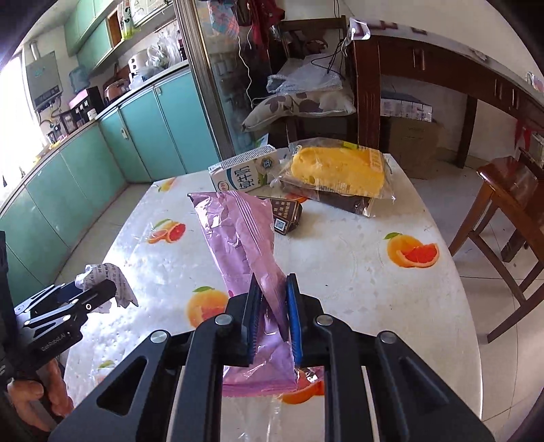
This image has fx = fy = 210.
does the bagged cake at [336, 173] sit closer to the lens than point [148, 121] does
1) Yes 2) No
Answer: 1
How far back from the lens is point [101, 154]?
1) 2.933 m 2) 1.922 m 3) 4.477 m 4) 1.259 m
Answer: 4
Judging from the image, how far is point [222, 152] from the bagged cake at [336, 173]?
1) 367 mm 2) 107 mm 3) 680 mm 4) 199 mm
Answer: 3
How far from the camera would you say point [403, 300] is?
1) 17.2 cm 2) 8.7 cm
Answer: 1
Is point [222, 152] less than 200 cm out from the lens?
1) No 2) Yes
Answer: 2
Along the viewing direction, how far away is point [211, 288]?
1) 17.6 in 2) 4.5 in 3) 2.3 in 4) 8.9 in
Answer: 4
